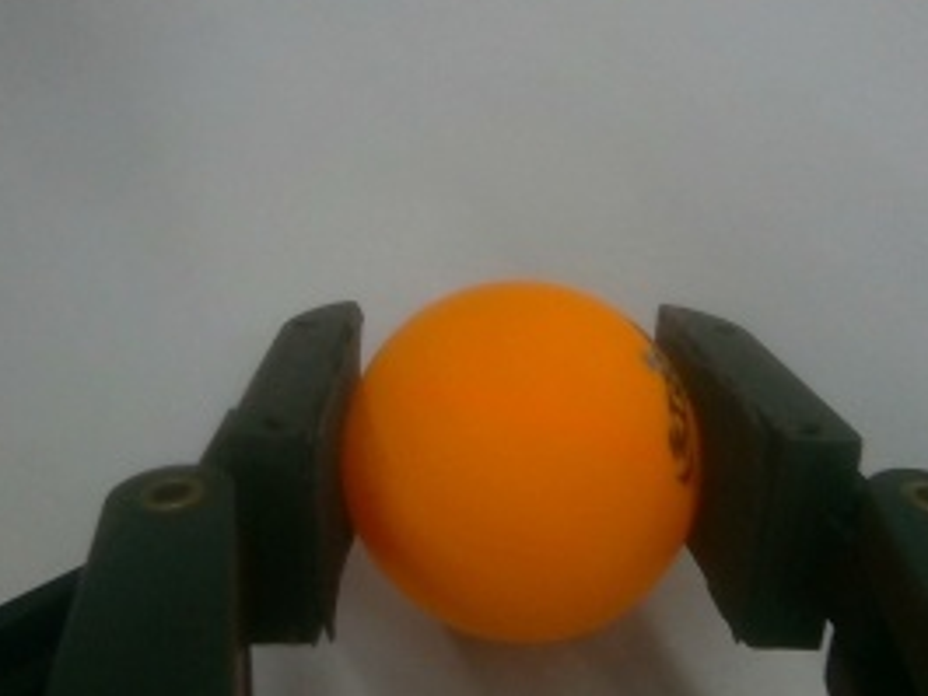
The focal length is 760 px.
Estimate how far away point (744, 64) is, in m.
0.165
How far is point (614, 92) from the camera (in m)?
0.161
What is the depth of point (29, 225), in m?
0.145
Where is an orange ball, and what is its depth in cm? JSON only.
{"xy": [523, 473], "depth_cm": 6.5}
